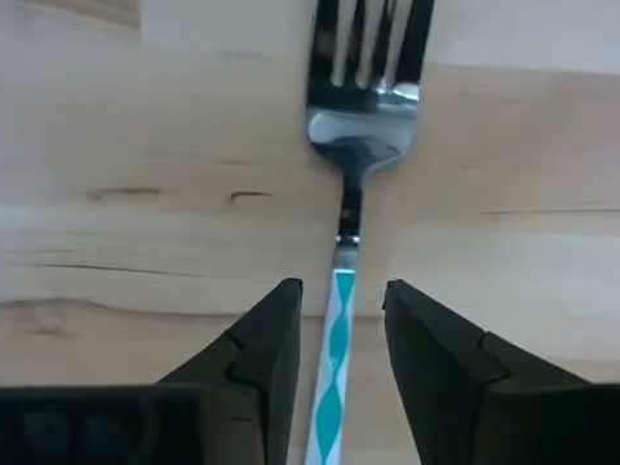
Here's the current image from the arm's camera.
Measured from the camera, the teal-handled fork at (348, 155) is 0.113 metres away.
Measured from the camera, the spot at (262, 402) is 0.063 metres away.
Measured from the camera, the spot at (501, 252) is 0.127 metres away.
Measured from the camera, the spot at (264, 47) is 0.107 metres away.
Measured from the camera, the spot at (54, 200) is 0.123 metres away.
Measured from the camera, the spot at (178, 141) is 0.116 metres away.
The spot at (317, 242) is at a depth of 0.126 metres.
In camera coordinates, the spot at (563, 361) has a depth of 0.141 metres.
